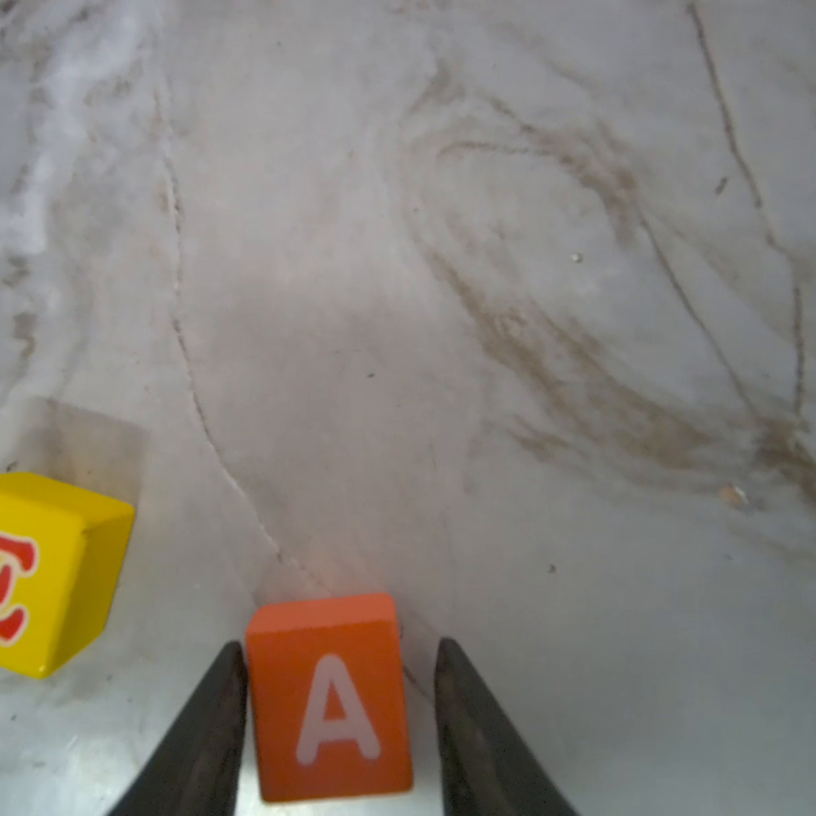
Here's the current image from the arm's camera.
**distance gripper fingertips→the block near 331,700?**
1.1 cm

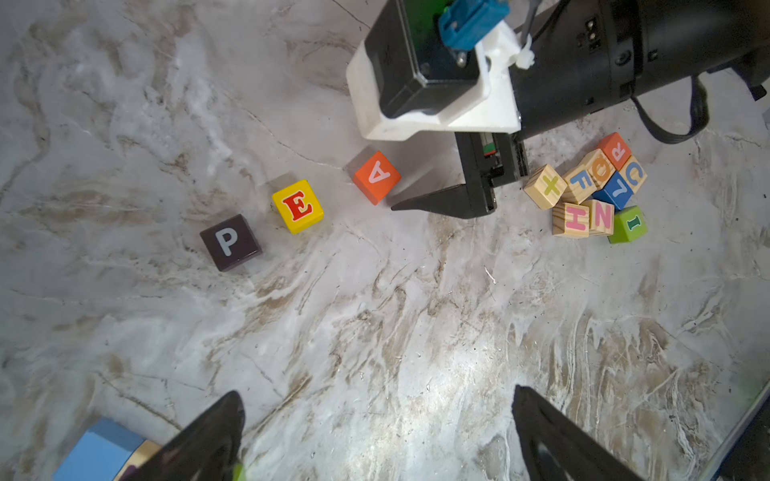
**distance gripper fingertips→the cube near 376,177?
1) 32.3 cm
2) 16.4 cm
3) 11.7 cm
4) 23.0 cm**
2

